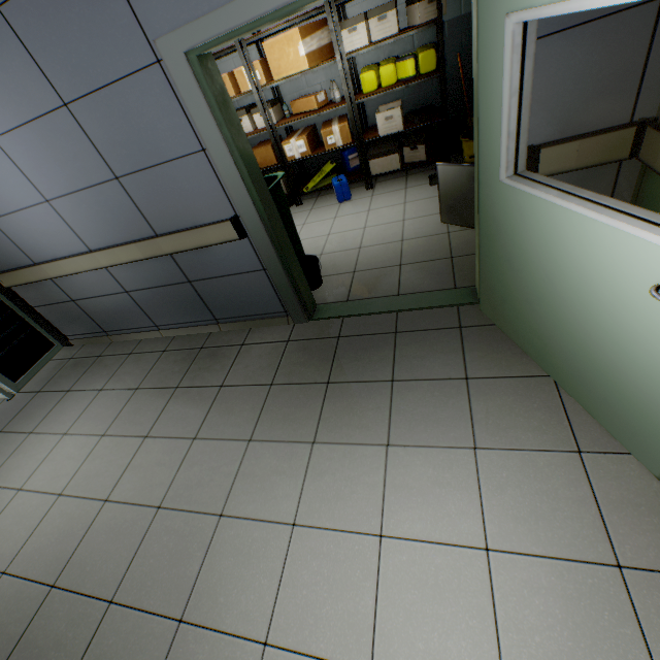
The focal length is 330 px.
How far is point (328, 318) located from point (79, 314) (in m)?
2.98

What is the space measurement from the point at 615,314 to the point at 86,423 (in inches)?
157

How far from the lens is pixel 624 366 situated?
1453 millimetres

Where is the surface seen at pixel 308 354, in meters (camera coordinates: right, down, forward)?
(-0.18, 0.21, 2.87)

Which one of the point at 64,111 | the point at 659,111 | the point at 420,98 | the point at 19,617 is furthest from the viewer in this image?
the point at 420,98

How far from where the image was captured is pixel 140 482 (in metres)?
2.41

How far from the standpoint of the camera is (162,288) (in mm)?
3273

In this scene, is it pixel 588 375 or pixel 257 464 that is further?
pixel 257 464

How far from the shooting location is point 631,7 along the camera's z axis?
146 centimetres

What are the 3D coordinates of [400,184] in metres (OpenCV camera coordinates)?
(1.07, -2.21, 5.00)

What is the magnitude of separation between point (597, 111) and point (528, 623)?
7.97 ft

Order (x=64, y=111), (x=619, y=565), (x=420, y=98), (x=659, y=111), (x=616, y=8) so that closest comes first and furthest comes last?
(x=619, y=565)
(x=616, y=8)
(x=659, y=111)
(x=64, y=111)
(x=420, y=98)

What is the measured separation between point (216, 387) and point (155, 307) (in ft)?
4.18

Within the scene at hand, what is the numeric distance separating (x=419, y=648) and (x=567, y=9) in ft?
8.01

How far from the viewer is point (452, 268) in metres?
3.14

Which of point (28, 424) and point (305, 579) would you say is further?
point (28, 424)

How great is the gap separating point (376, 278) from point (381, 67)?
3006mm

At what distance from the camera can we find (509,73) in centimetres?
142

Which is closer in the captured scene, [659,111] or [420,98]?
[659,111]

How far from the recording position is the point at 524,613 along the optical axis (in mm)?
1357

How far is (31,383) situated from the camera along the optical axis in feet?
12.9

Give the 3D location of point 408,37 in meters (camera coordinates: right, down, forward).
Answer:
(1.06, -3.92, 4.43)

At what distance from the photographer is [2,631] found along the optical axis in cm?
193
